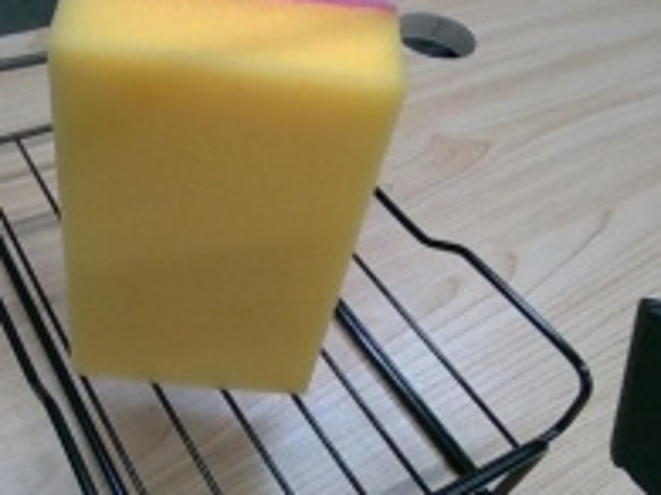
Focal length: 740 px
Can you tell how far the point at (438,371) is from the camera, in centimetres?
28.2

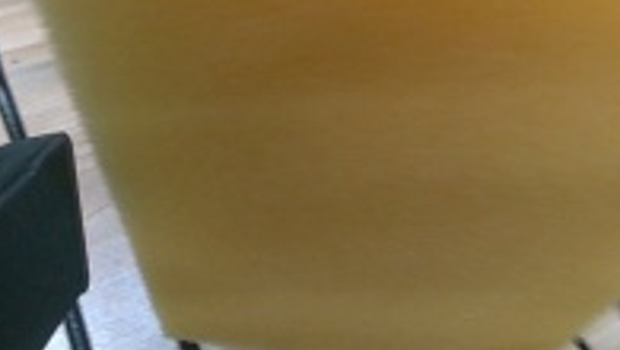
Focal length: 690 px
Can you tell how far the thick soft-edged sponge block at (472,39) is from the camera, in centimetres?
5.3

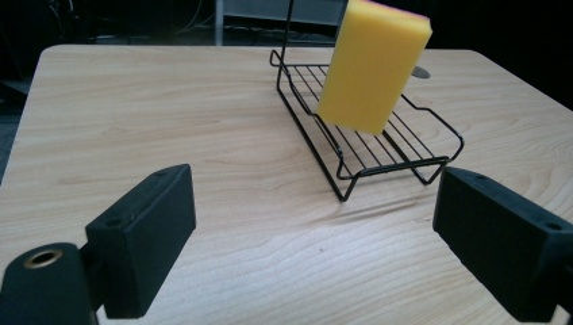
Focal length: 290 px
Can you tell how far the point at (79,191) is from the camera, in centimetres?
23.3

